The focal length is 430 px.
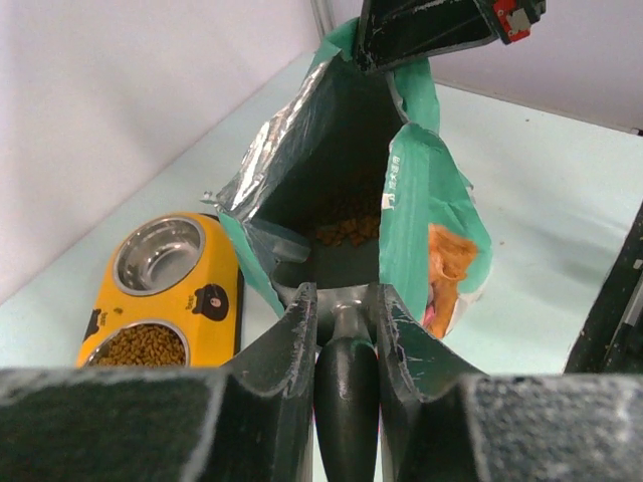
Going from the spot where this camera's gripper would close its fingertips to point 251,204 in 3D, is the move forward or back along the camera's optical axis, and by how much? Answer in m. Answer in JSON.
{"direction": "forward", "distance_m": 0.054}

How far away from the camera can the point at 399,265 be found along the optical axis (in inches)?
7.61

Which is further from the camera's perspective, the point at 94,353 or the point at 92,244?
the point at 92,244

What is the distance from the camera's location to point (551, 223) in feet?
1.773

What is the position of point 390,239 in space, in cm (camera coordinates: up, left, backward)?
(0.1, -3.0, -18.5)

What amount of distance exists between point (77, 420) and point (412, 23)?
0.209 meters

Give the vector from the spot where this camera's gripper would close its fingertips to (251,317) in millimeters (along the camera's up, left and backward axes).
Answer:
(-80, 100, -420)

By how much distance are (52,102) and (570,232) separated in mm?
727

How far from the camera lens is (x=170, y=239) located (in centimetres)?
66.3

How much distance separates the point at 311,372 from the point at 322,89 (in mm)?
172

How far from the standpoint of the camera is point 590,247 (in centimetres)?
50.8

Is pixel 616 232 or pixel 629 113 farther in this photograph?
pixel 629 113

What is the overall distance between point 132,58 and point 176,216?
10.23 inches

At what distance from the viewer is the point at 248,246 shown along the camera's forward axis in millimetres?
201

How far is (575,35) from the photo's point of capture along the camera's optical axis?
624mm

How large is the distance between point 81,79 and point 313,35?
48.9 cm

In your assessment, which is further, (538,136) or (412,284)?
(538,136)

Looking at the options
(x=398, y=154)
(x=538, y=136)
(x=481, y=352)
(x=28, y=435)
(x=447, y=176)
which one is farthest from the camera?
(x=538, y=136)

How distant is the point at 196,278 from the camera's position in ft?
1.870

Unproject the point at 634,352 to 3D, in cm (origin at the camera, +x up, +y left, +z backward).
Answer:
(-11.5, -32.1, -41.4)

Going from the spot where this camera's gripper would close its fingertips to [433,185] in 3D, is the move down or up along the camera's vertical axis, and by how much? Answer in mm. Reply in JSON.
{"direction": "up", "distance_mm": 49}

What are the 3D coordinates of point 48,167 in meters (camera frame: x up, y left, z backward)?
(0.108, 0.399, -0.668)

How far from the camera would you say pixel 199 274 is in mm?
574

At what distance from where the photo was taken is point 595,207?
0.539m

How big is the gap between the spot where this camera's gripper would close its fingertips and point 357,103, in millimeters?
136

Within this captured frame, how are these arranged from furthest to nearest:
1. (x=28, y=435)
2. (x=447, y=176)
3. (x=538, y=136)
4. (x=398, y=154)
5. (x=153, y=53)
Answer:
(x=153, y=53) > (x=538, y=136) > (x=447, y=176) > (x=398, y=154) > (x=28, y=435)

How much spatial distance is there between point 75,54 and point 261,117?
30.6cm
